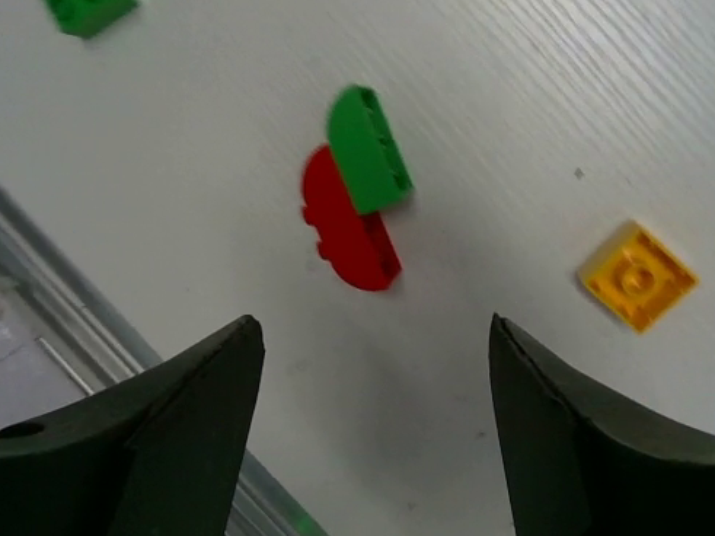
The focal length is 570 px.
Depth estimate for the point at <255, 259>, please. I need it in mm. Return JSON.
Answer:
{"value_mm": 281}
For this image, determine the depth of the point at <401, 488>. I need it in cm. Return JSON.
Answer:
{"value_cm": 29.2}
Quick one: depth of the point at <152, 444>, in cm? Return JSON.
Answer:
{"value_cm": 8.5}
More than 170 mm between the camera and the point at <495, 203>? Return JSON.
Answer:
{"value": true}
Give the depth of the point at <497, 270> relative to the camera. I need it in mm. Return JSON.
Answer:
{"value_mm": 251}
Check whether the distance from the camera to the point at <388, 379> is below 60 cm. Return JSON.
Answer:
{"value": true}
